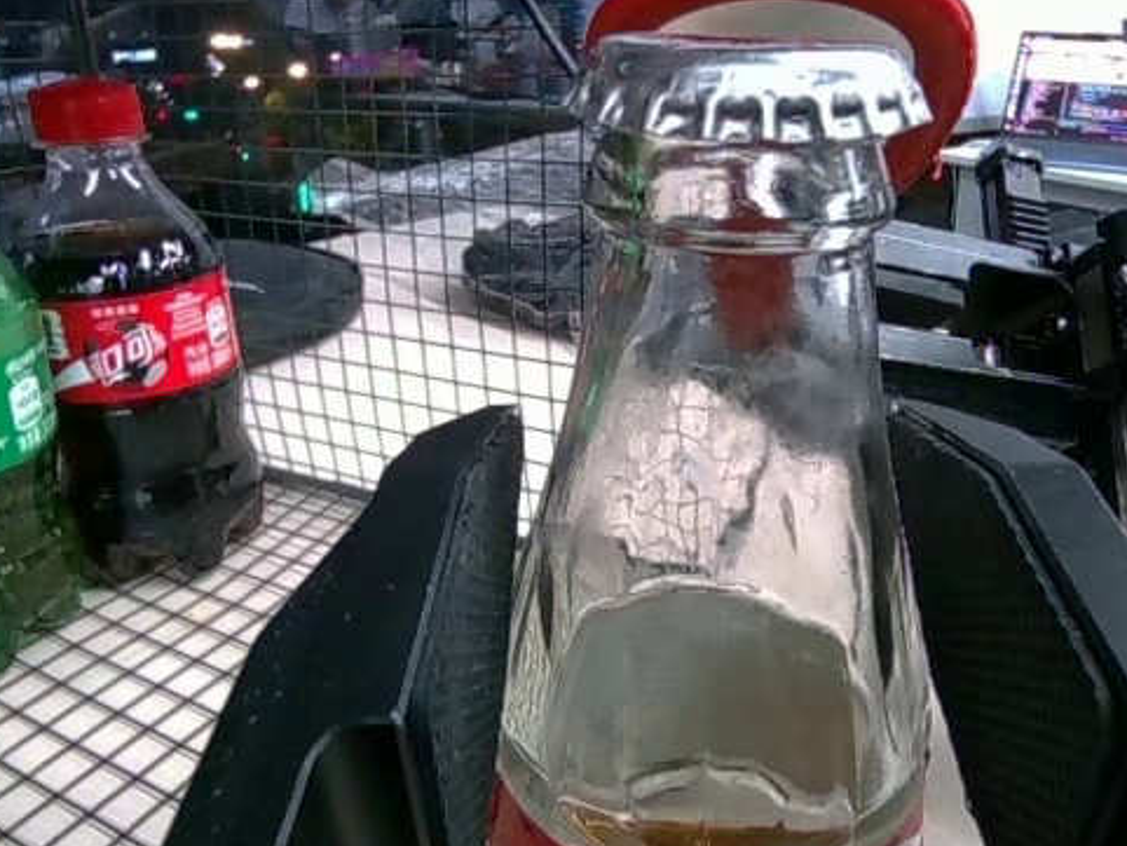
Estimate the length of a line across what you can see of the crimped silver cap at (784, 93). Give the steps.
Physical size ~ 3.2 cm
Opposite edges: (580, 82), (926, 101)
Size in the image = sqrt((926 - 580)**2 + (101 - 82)**2) = 347 px
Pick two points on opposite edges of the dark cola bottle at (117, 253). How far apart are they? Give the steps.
Physical size ~ 15.6 cm
Opposite edges: (78, 80), (189, 569)
Size in the image = sqrt((189 - 78)**2 + (569 - 80)**2) = 501 px
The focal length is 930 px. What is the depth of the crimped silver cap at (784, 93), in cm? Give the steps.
Depth = focal length * physical size / size in the image = 930 * 3.2 / 347 = 8.6 cm
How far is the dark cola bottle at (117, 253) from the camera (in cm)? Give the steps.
Depth = focal length * physical size / size in the image = 930 * 15.6 / 501 = 29.0 cm
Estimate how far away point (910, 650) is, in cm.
9.1
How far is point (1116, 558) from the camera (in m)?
0.069
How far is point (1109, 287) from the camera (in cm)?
16.1
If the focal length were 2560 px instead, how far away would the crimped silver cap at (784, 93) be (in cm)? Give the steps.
Depth = focal length * physical size / size in the image = 2560 * 3.2 / 347 = 23.6 cm
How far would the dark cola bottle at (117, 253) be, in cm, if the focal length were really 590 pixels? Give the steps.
Depth = focal length * physical size / size in the image = 590 * 15.6 / 501 = 18.4 cm
